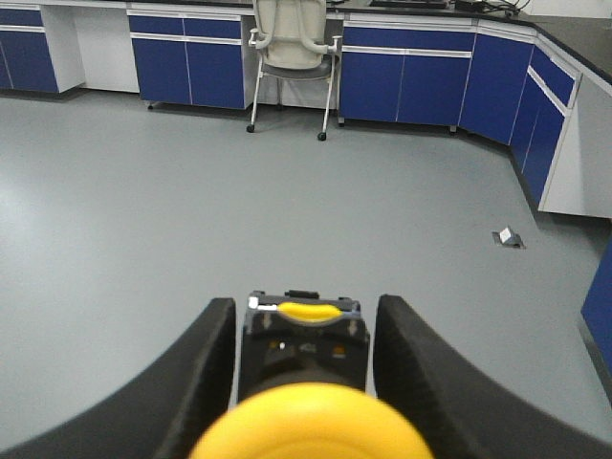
Is the separation between the surface at [126, 272] and the camera under 3 metres?
=> Yes.
What depth would a depth sensor at the camera report for the surface at [82, 216]?
=> 2.15 metres.
Is the surface at [342, 342] farther from the camera than the surface at [424, 313]?
=> No.
